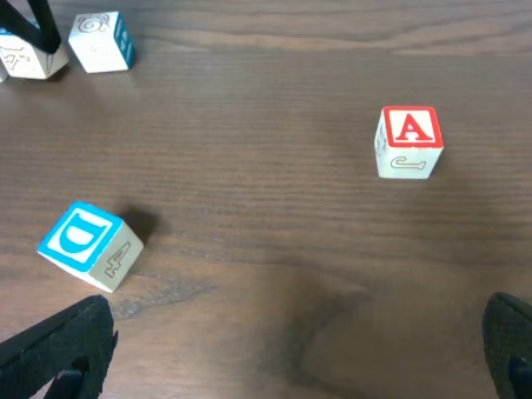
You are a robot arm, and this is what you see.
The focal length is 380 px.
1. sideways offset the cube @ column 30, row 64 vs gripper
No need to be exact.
0.18 m left
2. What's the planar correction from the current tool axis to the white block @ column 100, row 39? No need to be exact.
0.13 m left and 0.05 m up
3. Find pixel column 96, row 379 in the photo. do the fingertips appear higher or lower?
higher
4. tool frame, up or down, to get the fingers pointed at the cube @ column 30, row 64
up
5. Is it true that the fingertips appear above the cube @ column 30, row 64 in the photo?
no
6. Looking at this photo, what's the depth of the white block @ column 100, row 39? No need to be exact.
0.25 m
